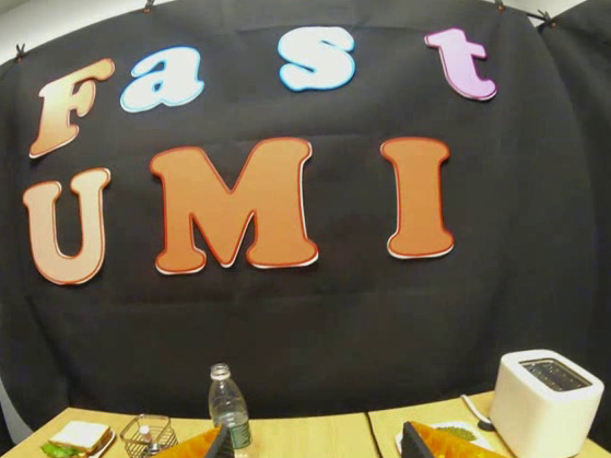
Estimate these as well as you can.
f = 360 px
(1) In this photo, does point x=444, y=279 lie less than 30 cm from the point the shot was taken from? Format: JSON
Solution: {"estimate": false}
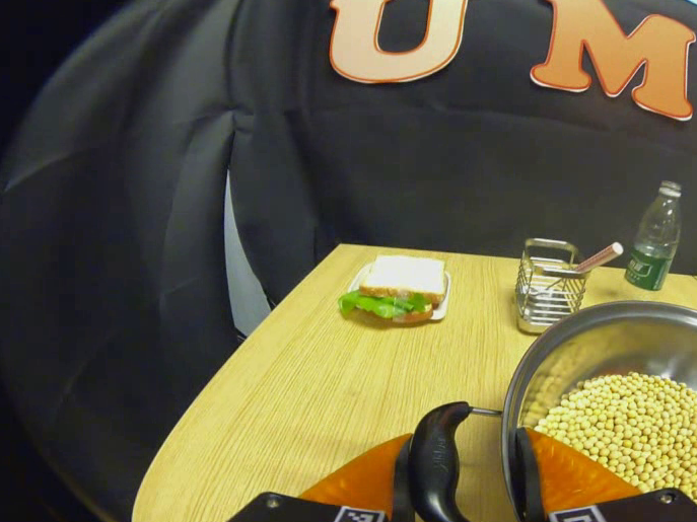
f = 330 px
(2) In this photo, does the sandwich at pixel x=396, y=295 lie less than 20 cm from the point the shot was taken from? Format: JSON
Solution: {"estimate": false}
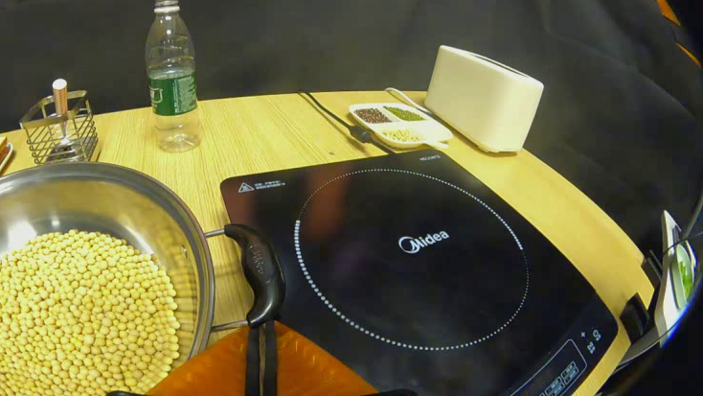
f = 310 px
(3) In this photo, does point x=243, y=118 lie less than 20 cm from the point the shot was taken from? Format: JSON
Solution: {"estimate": false}
